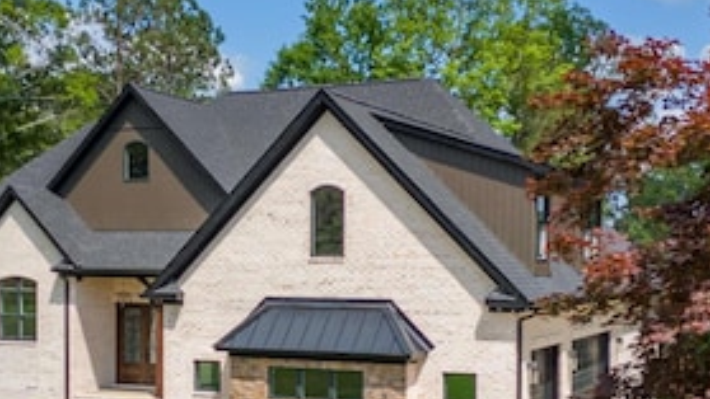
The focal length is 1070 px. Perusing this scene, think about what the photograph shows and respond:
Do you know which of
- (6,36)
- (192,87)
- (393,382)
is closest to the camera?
(393,382)

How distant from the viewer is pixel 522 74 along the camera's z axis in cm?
4515

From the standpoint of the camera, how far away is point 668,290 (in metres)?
8.15

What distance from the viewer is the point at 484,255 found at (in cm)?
2076

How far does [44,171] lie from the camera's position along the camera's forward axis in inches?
1223

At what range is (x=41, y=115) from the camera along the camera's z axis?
41.0 metres

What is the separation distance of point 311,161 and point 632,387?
1426cm

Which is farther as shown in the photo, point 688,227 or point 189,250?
point 189,250

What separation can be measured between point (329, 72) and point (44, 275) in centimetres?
2241

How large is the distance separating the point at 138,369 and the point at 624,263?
21555mm

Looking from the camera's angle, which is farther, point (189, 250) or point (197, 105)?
point (197, 105)

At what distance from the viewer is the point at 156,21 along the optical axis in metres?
57.7

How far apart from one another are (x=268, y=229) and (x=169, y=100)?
7776 millimetres

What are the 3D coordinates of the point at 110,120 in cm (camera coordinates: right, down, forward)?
(-661, -213, 2857)

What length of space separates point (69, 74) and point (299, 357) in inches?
875

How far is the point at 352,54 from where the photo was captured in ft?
155

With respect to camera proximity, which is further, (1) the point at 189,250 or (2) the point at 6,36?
(2) the point at 6,36

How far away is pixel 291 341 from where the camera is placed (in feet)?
70.3

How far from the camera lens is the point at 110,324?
2795 cm

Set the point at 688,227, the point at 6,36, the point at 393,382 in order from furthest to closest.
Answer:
1. the point at 6,36
2. the point at 393,382
3. the point at 688,227

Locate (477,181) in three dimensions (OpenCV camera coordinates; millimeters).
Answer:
(2749, -383, 24725)

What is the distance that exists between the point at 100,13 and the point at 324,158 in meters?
38.2

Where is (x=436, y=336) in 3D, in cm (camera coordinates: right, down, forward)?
(160, 274, 2122)
